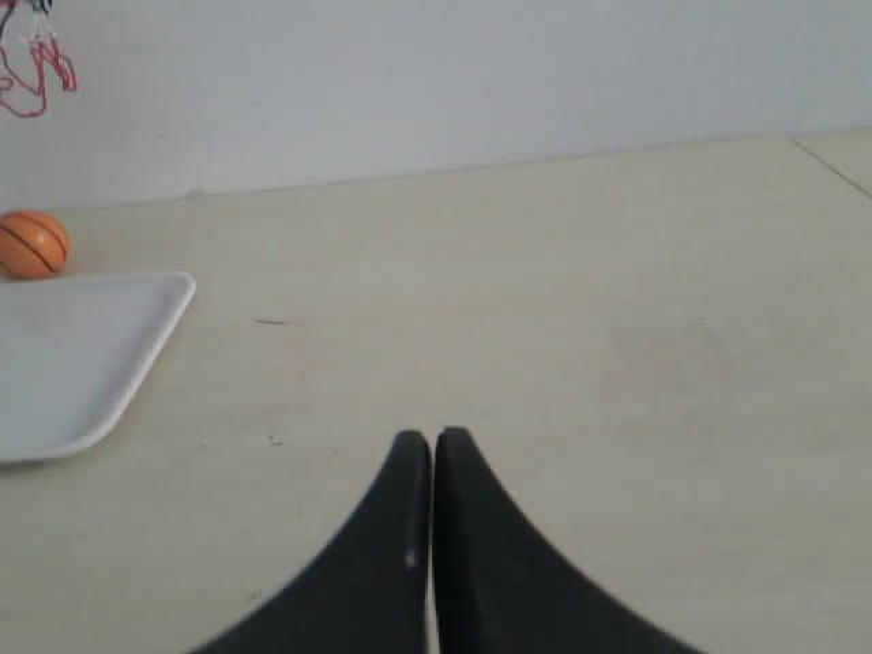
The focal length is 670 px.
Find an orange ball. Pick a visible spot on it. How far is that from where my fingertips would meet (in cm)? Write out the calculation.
Where the fingertips would meet: at (431, 477), depth: about 12.0 cm
Orange ball: at (34, 241), depth: about 54.1 cm
Ahead = object depth - fingertip depth = 54.1 - 12.0 = 42.1 cm
Right of the fingertips: about -31.8 cm
Down from the fingertips: about -7.8 cm
Straight-line distance = sqrt(ahead^2 + right^2 + down^2) = sqrt(42.1^2 + (-31.8)^2 + (-7.8)^2) = 53.3 cm
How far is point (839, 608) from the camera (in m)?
0.269
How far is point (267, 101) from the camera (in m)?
0.624
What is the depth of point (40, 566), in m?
0.324
